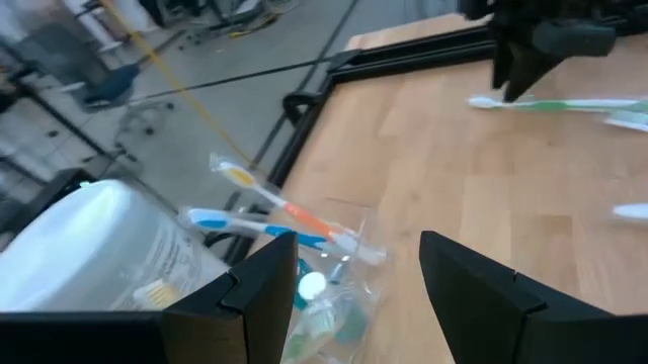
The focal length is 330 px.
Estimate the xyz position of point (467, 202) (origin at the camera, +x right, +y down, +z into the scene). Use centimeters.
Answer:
(15.0, 1.9, 34.8)

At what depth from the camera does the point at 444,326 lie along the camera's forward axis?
0.09 meters

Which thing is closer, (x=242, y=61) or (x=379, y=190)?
(x=379, y=190)

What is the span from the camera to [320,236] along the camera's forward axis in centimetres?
30.3

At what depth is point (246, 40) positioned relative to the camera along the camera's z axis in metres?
3.81

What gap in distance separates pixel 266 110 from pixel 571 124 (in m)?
2.32

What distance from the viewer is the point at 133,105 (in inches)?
131.98

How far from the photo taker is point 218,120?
2.72 metres

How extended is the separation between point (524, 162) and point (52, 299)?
409 mm

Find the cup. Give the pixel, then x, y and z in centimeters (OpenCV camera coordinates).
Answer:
(329, 302), at (0.2, 5.9, 16.4)

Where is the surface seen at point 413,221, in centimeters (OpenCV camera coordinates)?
(9.5, 4.0, 35.9)

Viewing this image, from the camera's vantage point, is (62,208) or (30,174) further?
(30,174)

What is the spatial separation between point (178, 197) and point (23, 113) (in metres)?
1.41

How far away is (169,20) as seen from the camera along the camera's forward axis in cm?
459.2

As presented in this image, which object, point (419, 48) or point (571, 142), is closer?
point (571, 142)

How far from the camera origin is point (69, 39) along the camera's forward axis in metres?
2.88

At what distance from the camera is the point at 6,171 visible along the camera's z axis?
235.1 centimetres

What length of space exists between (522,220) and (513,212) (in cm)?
1.2
